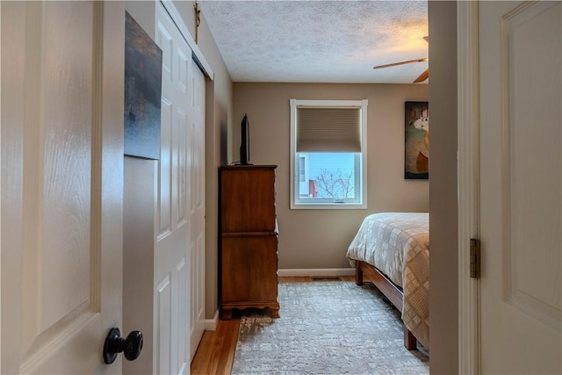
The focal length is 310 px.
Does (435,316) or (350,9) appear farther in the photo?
(350,9)

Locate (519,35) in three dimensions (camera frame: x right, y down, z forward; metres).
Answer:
(0.57, -0.36, 0.74)

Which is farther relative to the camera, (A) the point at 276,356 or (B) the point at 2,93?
(A) the point at 276,356

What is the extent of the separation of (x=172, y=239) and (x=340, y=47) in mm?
2479

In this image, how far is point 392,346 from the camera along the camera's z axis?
2342 mm

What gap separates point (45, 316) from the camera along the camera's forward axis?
1.60 ft

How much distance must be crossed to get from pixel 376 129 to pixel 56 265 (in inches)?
164

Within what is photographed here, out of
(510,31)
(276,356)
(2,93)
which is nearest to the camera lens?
(2,93)

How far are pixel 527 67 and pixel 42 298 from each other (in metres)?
1.07

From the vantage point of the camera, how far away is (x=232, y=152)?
3.95 meters

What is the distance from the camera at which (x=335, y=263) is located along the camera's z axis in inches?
165

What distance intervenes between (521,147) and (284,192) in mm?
3491

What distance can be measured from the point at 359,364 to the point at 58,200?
2.19m

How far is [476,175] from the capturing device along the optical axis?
88 centimetres

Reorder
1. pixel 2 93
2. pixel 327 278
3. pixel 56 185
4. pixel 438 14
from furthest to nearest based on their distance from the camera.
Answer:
pixel 327 278 > pixel 438 14 > pixel 56 185 > pixel 2 93

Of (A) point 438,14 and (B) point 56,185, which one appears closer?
(B) point 56,185

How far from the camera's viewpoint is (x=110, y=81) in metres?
0.69

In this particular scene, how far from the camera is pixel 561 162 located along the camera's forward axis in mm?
632

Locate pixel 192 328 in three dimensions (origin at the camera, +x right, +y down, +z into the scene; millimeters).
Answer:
(-621, 995, 2180)

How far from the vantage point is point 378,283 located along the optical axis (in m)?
3.03

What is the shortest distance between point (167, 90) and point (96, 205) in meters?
1.01

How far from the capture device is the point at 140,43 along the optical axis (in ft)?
3.50

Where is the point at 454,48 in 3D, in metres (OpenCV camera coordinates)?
(0.56, -0.45, 1.00)
